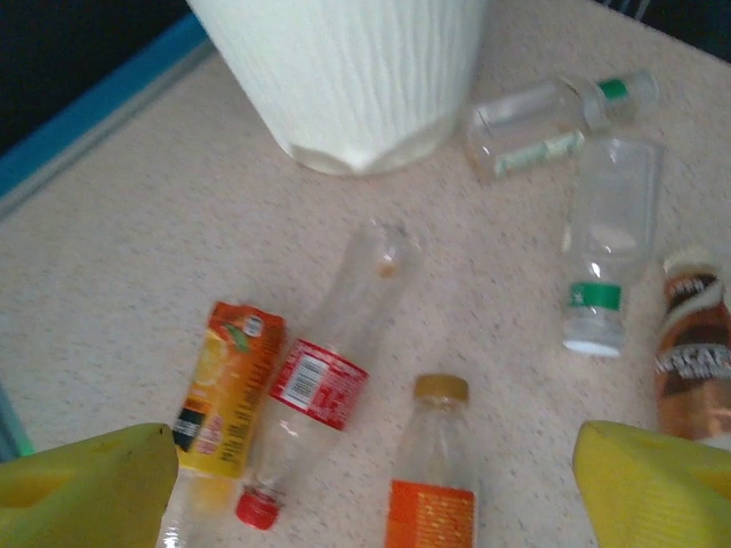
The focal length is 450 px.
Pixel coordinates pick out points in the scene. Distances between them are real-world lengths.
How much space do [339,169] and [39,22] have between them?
379 millimetres

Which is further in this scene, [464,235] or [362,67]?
[464,235]

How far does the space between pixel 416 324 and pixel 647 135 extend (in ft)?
0.912

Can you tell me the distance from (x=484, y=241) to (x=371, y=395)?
165 mm

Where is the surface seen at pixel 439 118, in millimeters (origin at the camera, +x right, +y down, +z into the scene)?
(63, -140, 390)

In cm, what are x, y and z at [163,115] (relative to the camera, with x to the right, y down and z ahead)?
(-23.3, -18.7, 50.9)

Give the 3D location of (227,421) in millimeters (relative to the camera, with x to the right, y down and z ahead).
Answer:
(-98, 101, 315)

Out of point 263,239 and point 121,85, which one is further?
point 121,85

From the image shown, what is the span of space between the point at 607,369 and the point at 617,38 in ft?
1.130

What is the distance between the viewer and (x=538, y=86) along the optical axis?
1.274ft

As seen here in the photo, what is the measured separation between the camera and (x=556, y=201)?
0.396m

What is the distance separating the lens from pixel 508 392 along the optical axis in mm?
343

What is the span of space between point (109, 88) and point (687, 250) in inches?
25.86

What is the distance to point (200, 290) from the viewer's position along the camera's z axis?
1.366 ft

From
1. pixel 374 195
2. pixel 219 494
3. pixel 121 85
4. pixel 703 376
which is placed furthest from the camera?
pixel 121 85

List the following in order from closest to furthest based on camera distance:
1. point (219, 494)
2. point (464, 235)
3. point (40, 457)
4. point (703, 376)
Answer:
point (40, 457) → point (703, 376) → point (219, 494) → point (464, 235)

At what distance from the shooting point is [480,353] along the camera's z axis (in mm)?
357

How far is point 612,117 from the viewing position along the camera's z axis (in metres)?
0.385

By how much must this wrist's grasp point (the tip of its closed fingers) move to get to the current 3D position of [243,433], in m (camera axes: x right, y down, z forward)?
(-0.091, 0.078, 0.231)

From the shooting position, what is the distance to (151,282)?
1.403ft

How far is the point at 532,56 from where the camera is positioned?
0.461m

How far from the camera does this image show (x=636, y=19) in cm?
45.8

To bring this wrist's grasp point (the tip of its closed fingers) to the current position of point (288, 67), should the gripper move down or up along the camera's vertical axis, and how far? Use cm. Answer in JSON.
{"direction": "up", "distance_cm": 18.0}

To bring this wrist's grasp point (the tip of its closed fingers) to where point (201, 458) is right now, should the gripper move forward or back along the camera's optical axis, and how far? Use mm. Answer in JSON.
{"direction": "forward", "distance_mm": 208}

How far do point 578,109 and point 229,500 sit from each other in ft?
1.385

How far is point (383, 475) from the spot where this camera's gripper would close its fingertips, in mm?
266

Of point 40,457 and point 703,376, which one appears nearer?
point 40,457
